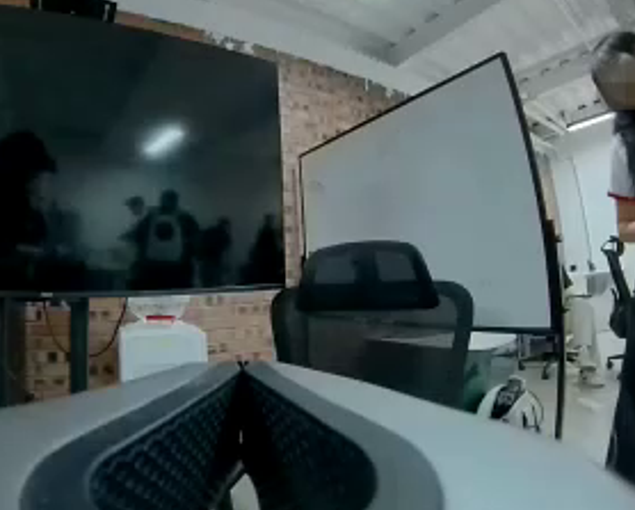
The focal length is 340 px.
Q: The point at (x=382, y=378) from the point at (x=457, y=44), distance? Give it in centimetres. Answer in a sentence.
A: The segment joining the point at (x=382, y=378) and the point at (x=457, y=44) has a length of 276.3 centimeters.
Q: Quick one: depth of the dark screen near (x=51, y=149)? Give it in centimetres. Answer in a sentence.
A: Along the camera's viewing axis, the dark screen near (x=51, y=149) is 55.4 centimeters out.
Q: Tell me the distance from the camera to the point at (x=311, y=40). Give it in centimetres. Answer in a sentence.
A: The point at (x=311, y=40) has a depth from the camera of 201.9 centimeters.
